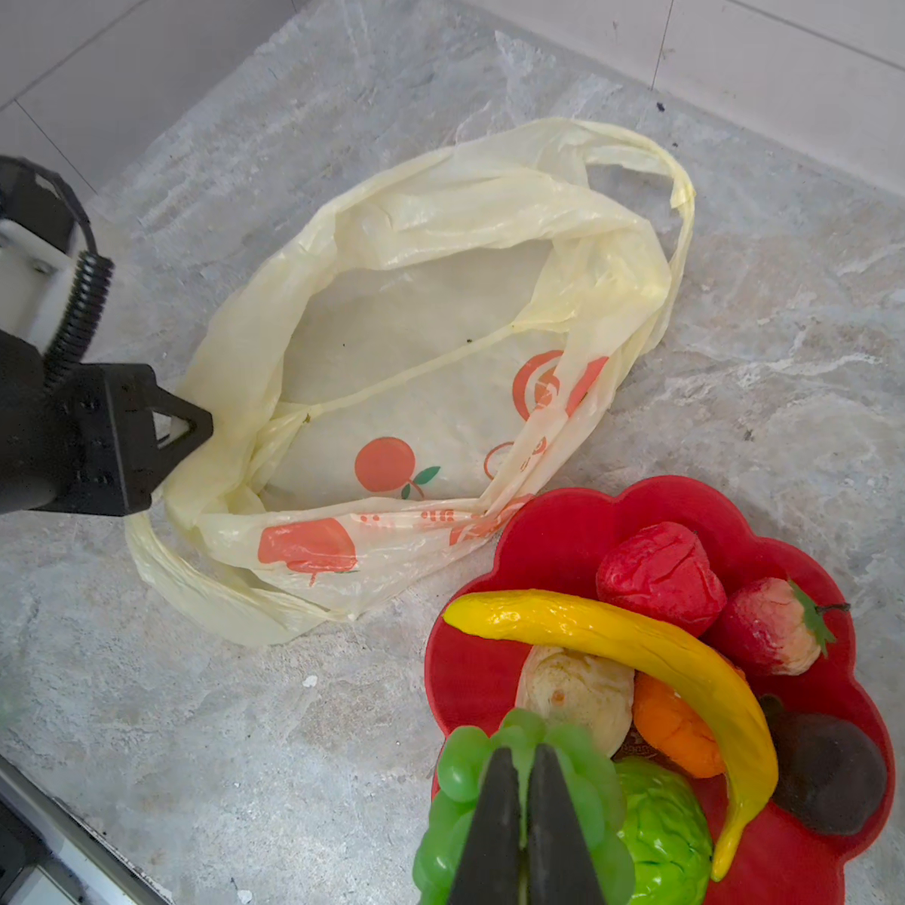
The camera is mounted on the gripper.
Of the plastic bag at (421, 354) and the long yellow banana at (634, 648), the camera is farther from the plastic bag.
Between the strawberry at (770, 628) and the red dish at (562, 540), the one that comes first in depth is the strawberry.
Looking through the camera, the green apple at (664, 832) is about 25 centimeters away.
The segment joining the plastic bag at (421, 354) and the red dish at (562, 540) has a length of 19 centimeters.
